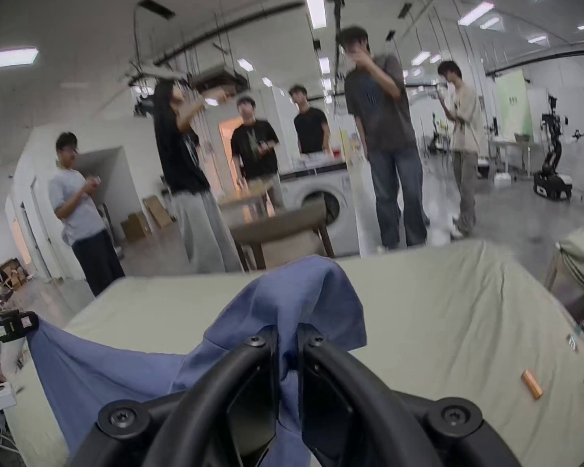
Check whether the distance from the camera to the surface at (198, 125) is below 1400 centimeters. Yes
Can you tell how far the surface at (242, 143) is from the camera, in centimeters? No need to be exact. 226 centimeters
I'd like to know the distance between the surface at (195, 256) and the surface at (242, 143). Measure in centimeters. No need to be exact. 143 centimeters
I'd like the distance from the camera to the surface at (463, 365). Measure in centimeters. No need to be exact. 32 centimeters
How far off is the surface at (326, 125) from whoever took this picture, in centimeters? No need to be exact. 244 centimeters
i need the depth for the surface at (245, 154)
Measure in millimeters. 2290 millimeters
